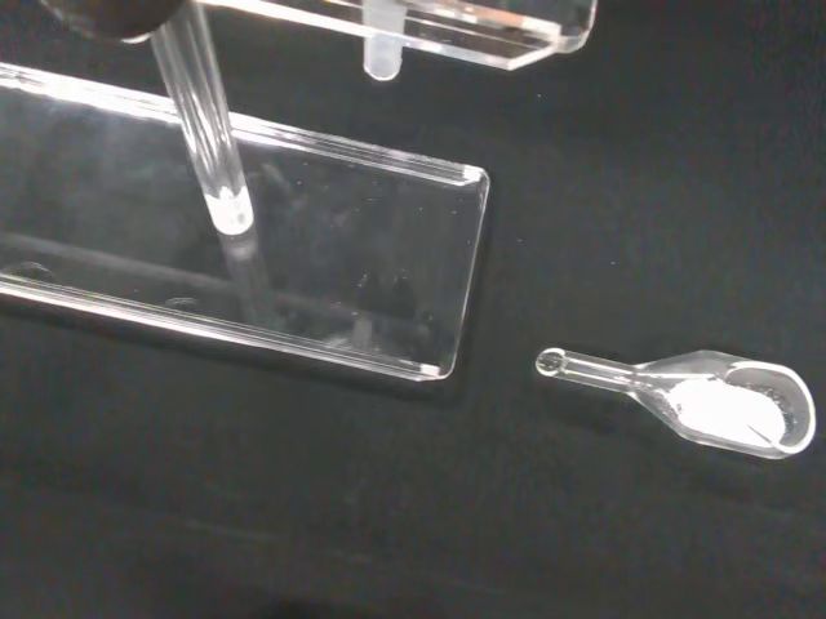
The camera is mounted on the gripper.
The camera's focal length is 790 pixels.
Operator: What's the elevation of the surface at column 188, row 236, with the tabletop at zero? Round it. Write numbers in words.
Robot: Zero inches.
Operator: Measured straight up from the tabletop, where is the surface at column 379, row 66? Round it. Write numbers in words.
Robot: Five inches.
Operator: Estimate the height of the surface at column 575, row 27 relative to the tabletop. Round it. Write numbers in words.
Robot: Seven inches.
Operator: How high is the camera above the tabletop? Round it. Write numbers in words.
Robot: Twelve inches.
